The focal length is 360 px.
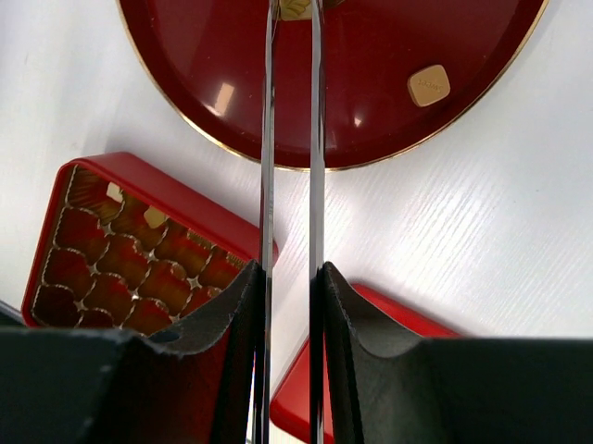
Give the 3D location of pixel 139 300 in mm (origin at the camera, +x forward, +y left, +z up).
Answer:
(340, 149, -74)

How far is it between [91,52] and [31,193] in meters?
0.158

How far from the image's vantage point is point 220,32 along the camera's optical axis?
0.278 metres

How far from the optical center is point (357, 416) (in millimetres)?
65

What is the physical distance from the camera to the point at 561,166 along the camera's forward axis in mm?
263

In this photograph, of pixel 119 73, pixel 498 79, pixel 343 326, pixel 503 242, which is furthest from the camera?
pixel 119 73

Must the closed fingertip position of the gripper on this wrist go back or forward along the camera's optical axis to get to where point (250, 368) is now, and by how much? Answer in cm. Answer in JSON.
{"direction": "back", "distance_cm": 5.0}

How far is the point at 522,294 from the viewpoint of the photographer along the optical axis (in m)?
0.295

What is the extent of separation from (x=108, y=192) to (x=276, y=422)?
0.279 m

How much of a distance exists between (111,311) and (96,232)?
7.5 centimetres

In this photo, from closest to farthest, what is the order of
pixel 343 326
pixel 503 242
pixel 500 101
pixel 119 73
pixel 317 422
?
1. pixel 343 326
2. pixel 317 422
3. pixel 500 101
4. pixel 503 242
5. pixel 119 73

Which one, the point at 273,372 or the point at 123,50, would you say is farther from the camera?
the point at 273,372

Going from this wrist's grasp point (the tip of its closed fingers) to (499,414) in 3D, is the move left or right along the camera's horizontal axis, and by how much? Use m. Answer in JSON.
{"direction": "right", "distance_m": 0.019}

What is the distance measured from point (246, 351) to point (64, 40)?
34.2 centimetres

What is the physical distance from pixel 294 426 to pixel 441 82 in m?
0.351

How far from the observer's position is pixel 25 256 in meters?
0.386

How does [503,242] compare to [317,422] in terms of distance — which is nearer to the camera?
[317,422]

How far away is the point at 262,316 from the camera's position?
128 mm

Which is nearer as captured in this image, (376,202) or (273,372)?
(376,202)

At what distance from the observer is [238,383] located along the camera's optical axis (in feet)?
0.265

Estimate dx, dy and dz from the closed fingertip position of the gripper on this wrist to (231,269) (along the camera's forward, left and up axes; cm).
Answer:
(17.8, 5.7, -2.6)

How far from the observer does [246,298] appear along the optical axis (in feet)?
0.336

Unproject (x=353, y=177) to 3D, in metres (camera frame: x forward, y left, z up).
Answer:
(0.295, -0.045, 0.036)

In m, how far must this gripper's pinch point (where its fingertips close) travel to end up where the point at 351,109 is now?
0.169

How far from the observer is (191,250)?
320mm

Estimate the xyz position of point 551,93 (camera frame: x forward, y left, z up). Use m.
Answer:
(0.251, -0.178, 0.090)

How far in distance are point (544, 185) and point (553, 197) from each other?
1.2 cm
